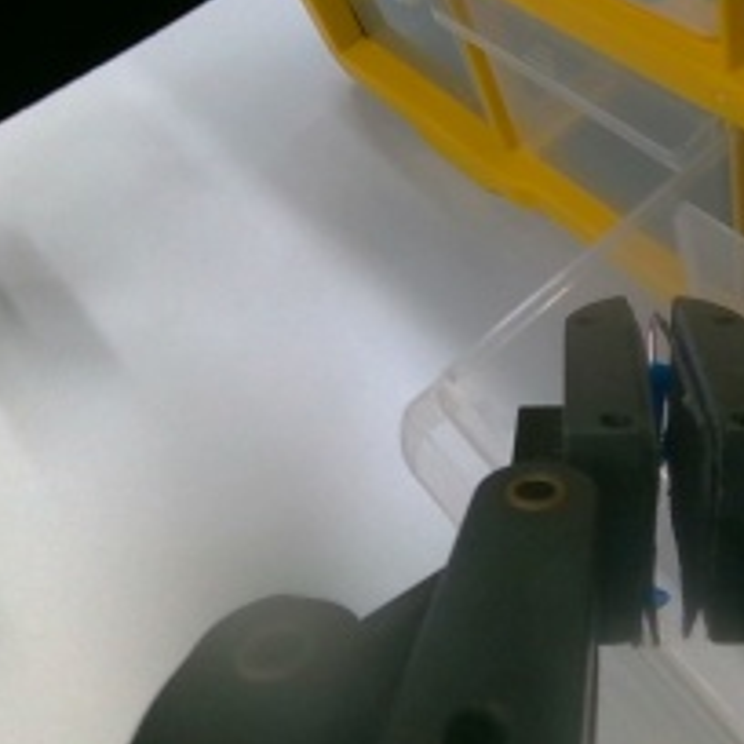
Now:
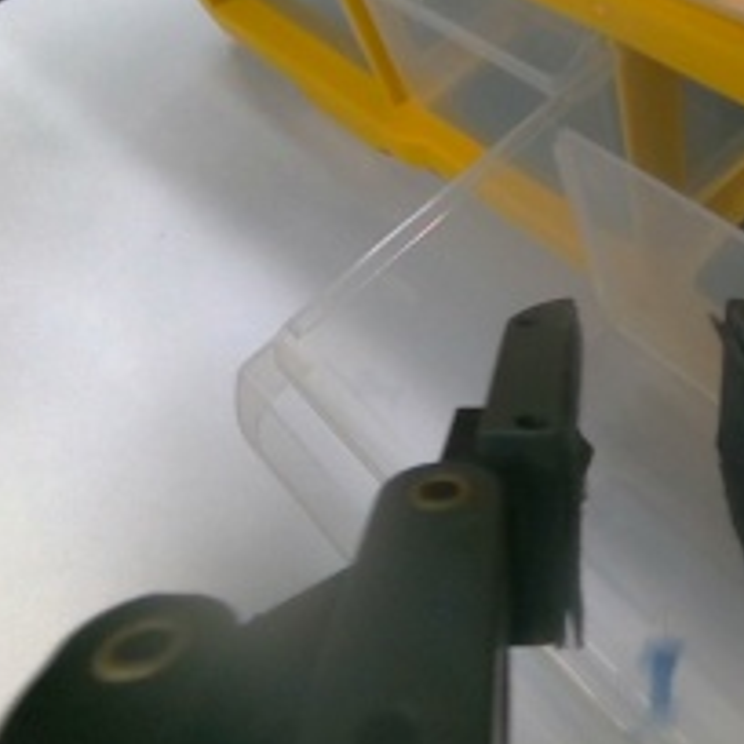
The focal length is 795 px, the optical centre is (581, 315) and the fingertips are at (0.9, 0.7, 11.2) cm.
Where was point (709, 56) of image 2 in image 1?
out of view
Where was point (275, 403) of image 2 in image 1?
[433, 435]
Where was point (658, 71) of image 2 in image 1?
out of view
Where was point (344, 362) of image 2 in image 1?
[494, 403]
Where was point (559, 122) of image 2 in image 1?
[682, 196]
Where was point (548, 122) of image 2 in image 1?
[673, 196]
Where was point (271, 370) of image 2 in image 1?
[433, 409]
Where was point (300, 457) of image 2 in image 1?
[455, 483]
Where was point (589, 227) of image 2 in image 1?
[696, 282]
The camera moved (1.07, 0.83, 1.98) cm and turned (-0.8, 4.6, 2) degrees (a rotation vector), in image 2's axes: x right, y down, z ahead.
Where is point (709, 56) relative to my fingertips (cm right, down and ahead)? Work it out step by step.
Match in image 1: out of view, so can't triangulate
Depth by eye ≈ 13.4 cm
Right of the camera = (x - centre x) × depth / focal length = (709 - 581) × 13.4 / 795 = 2.2 cm
Down from the camera = (y - centre y) × depth / focal length = (56 - 315) × 13.4 / 795 = -4.4 cm
Offset = (right, down, depth) - fingertips = (2.2, -4.4, 13.4) - (0.9, 0.7, 11.2) = (1.3, -5.1, 2.2) cm
If I closed now, would that point be between the fingertips? no
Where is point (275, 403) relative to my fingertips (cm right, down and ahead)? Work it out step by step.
Match in image 1: (433, 435)
Lens distortion: small
Corrected for the turn = (433, 435) rotated by (0.8, -4.6, -2) degrees = (370, 432)
Disparity in x = 370 - 275 = 95 px
Pixels from centre = 370 - 581 = -211 px
Depth = (focal length × move right - pixels from centre × move ahead) / disparity = (795 × 1.07 - (-211) × 1.98) / 95 = (850.65 - (-417.78)) / 95 = 1268.43 / 95 = 13.4 cm
Right of the camera = (x - centre x) × depth / focal length = (275 - 581) × 13.4 / 795 = -5.2 cm
Down from the camera = (y - centre y) × depth / focal length = (403 - 315) × 13.4 / 795 = 1.5 cm
Offset = (right, down, depth) - fingertips = (-5.2, 1.5, 13.4) - (0.9, 0.7, 11.2) = (-6.1, 0.8, 2.2) cm
If I closed now, would that point be between the fingertips? no
